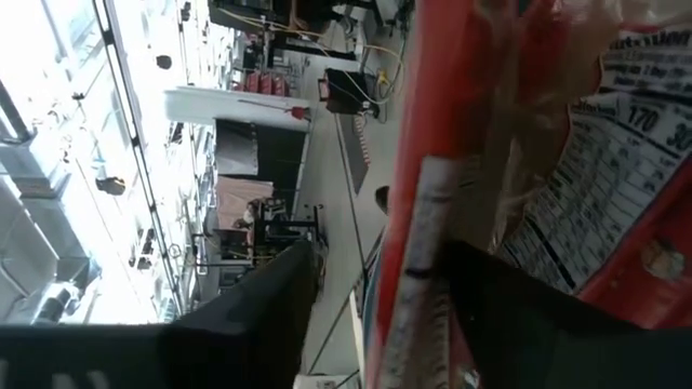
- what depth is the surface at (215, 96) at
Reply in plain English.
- Roughly 412 cm from the viewpoint.
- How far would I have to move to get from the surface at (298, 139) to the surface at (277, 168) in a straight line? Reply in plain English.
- Just about 45 cm.
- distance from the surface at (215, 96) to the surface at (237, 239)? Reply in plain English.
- Looks like 170 cm.
